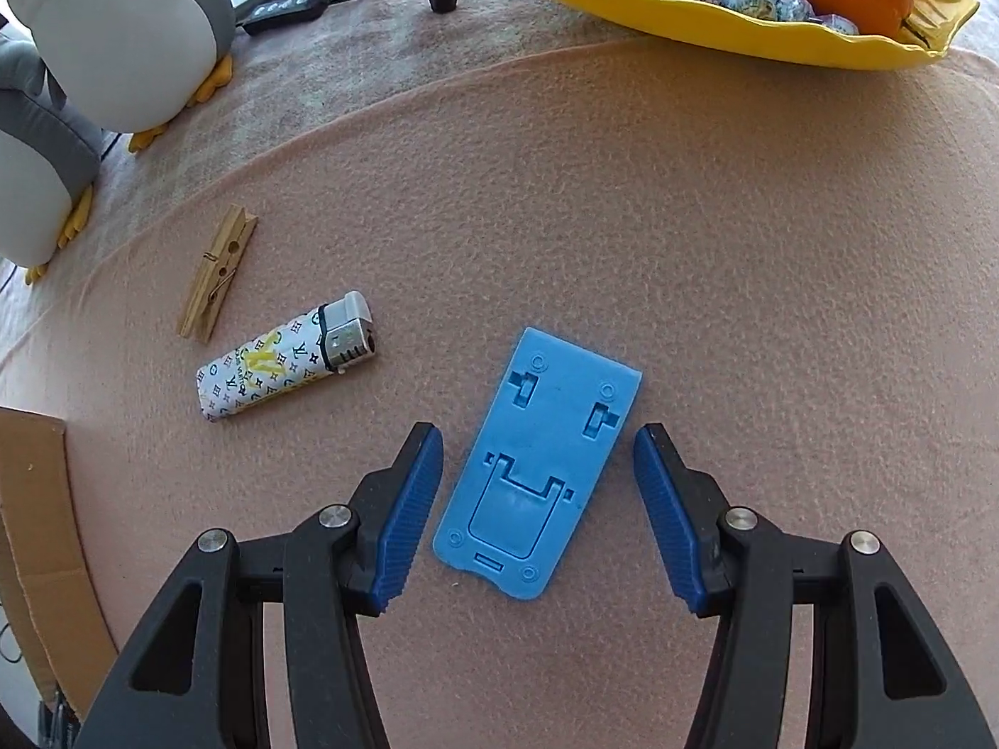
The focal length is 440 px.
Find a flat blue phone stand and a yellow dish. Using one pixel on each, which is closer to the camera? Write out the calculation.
Flat blue phone stand: pixel (536, 464), depth ≈ 12.0 cm
Yellow dish: pixel (804, 39), depth ≈ 9.7 cm
Depths: 9.7 < 12.0
Answer: yellow dish
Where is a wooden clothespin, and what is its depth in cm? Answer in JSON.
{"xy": [218, 271], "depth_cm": 14.5}
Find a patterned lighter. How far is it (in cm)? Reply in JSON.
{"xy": [283, 354], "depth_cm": 13.1}
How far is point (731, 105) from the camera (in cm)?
14.9
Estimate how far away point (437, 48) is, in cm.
17.3
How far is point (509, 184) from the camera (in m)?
0.149
